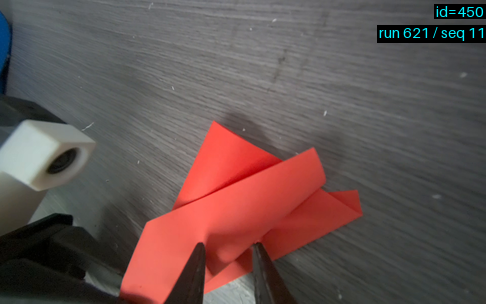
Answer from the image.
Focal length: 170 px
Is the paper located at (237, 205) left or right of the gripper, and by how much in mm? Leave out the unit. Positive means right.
+3
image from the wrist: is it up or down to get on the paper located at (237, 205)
up
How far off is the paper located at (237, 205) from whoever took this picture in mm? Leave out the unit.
86
